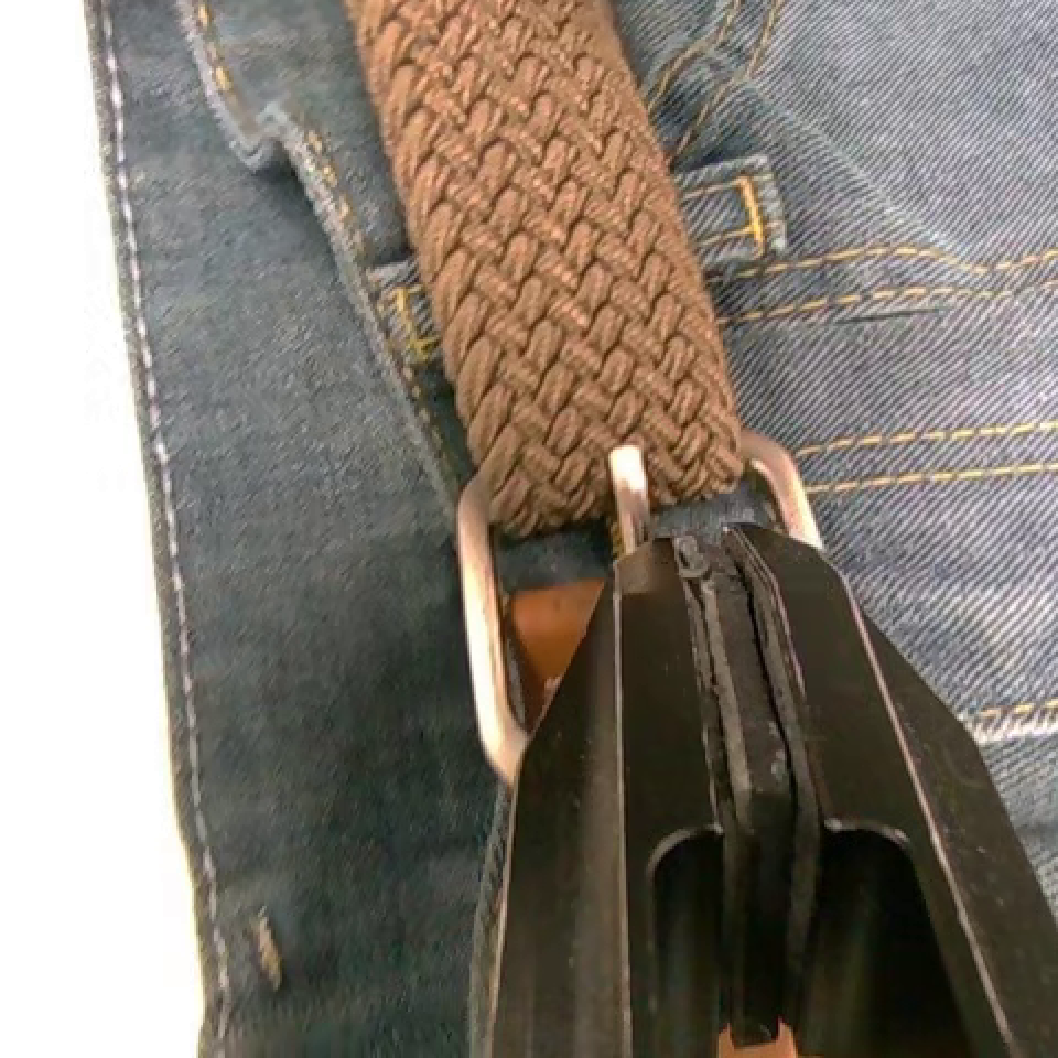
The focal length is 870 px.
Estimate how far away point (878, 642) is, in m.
0.07
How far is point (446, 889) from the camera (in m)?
0.10
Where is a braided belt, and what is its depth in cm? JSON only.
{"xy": [571, 309], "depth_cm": 9.4}
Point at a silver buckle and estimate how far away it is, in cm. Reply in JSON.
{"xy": [503, 737], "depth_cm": 8.8}
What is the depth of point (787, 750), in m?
0.06
